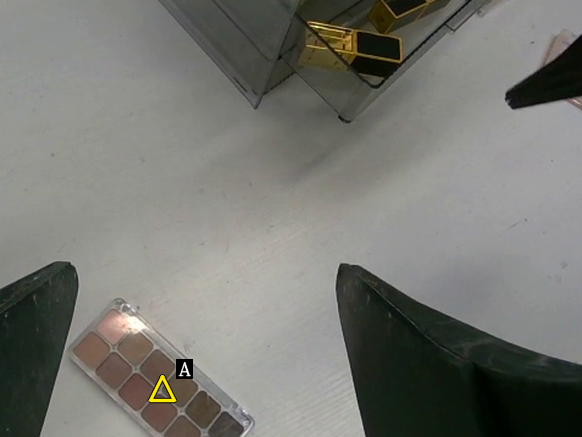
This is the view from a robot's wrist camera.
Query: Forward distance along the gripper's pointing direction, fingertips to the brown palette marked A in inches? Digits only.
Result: 1.4
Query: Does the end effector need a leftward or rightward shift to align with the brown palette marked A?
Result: left
